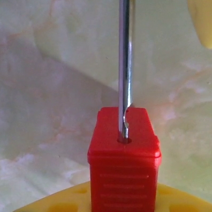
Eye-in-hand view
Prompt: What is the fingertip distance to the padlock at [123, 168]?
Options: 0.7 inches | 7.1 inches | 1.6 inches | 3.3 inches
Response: 1.6 inches

